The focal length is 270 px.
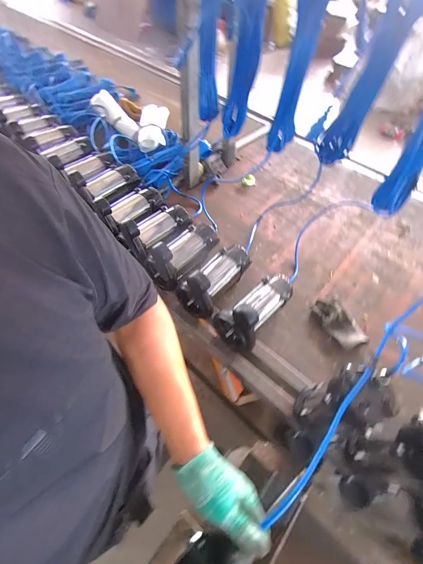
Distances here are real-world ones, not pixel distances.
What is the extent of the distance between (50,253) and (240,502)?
362mm

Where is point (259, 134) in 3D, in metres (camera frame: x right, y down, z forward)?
(0.226, -0.691, 1.241)

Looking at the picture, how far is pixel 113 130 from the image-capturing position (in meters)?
1.104

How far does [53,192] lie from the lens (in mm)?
220

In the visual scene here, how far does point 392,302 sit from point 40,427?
35.19 inches

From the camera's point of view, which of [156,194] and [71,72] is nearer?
[156,194]

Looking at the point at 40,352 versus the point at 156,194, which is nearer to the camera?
the point at 40,352

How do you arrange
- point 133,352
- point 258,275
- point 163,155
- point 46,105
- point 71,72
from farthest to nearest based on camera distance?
point 71,72
point 46,105
point 163,155
point 258,275
point 133,352

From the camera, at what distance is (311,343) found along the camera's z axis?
28.42 inches

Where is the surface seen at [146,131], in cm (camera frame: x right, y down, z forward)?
(-26.5, -61.1, 108.2)

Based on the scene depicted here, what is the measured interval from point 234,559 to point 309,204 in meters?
1.043

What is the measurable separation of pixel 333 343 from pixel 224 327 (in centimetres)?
30.0

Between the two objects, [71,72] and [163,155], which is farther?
[71,72]

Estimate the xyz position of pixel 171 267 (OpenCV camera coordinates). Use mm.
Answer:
(-107, -38, 721)

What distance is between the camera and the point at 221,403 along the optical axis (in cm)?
121.8

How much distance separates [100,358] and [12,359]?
8.8 centimetres

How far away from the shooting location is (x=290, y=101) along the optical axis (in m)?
0.792

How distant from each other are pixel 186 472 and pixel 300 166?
118.3cm

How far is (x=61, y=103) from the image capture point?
1.227 metres

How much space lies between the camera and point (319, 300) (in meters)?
0.790

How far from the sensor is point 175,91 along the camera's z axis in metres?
1.400

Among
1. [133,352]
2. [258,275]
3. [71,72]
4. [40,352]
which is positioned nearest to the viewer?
[40,352]

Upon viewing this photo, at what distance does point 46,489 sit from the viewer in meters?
0.228
